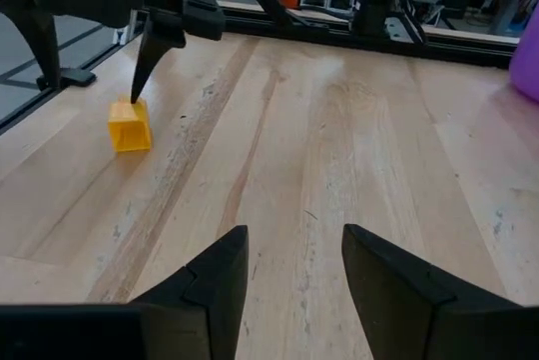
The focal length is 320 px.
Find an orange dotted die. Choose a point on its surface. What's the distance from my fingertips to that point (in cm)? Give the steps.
Where the fingertips would meet: pixel (294, 236), depth ≈ 10.9 cm
Orange dotted die: pixel (129, 128), depth ≈ 27.9 cm
Forward = object depth - fingertip depth = 27.9 - 10.9 = 17.0 cm
Right of the fingertips ≈ -12.6 cm
Down from the fingertips ≈ -6.4 cm
Distance = √(forward² + right² + down²) = √(17.0² + (-12.6)² + (-6.4)²) = 22.1 cm
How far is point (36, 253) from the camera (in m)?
0.207
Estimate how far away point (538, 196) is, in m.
0.284
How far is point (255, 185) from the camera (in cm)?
26.9
